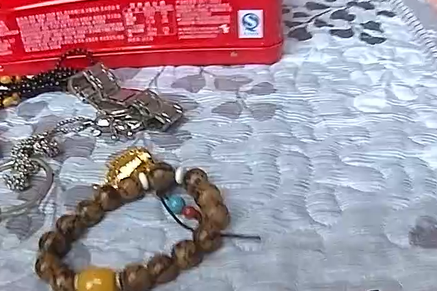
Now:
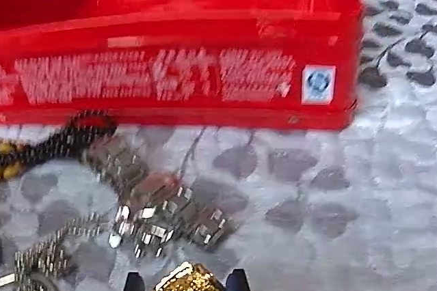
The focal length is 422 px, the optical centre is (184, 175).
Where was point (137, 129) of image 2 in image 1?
[112, 69]
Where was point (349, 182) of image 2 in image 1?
[277, 89]
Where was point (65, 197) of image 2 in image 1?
[54, 113]
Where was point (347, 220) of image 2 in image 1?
[274, 110]
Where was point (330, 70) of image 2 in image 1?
[259, 12]
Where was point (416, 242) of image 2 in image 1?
[332, 122]
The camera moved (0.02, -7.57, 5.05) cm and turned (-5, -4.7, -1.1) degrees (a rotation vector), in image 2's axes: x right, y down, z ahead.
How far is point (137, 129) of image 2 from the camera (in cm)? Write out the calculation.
Same point in image 1: (112, 69)
Lens distortion: small
Corrected for the turn = (112, 69) rotated by (5, 4.7, 1.1) degrees = (148, 29)
Parallax in y = 29 - 129 = -100 px
Pixels from centre = 29 - 175 = -146 px
Depth = (focal length * move down - pixels from centre * move ahead) / parallax = (422 * (-7.57) - (-146) * 5.05) / (-100) = (-3194.54 - (-737.3)) / (-100) = -2457.24 / (-100) = 24.6 cm
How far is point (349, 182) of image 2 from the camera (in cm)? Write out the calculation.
Same point in image 1: (277, 89)
Lens distortion: too large to triangulate
Estimated depth ~ 19.0 cm
